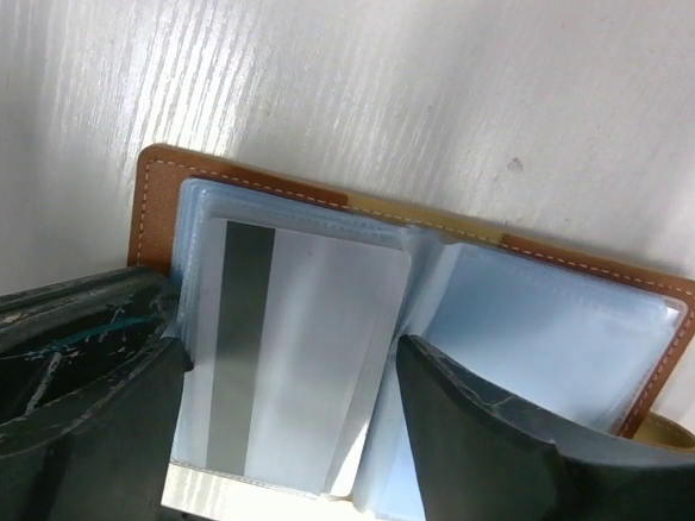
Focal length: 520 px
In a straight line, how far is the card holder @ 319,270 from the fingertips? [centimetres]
2.4 centimeters
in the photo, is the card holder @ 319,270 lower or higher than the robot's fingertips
higher
